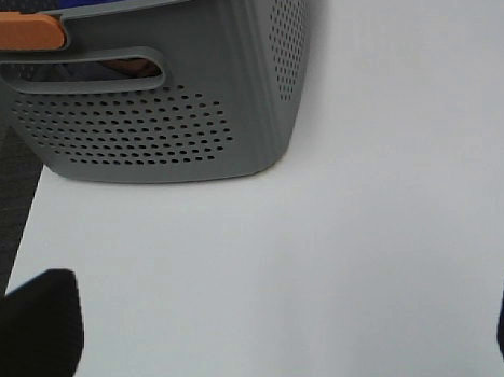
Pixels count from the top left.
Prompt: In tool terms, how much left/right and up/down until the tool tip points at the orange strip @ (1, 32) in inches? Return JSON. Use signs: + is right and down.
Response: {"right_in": -6.9, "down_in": -1.2}

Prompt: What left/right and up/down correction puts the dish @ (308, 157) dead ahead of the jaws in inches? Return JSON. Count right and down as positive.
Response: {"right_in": null, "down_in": null}

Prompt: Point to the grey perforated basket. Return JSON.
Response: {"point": [164, 124]}

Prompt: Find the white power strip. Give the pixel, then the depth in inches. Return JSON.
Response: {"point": null, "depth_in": null}

